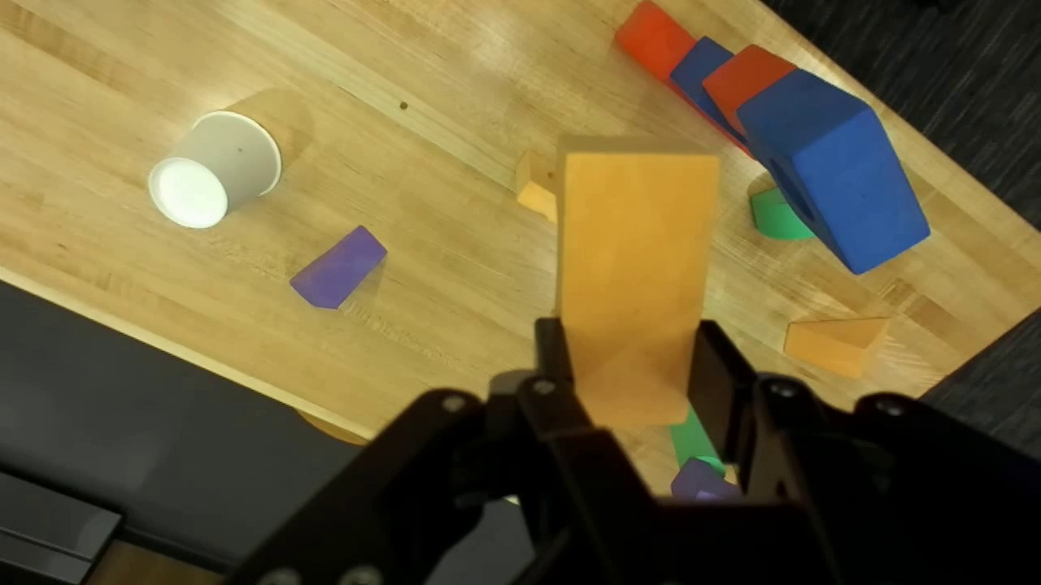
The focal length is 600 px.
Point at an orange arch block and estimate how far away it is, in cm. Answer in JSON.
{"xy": [638, 244], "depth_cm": 15.5}
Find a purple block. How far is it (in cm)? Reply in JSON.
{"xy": [339, 269], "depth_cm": 56.3}
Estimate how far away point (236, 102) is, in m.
0.50
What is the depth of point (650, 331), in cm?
16.4
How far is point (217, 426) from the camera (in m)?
2.00
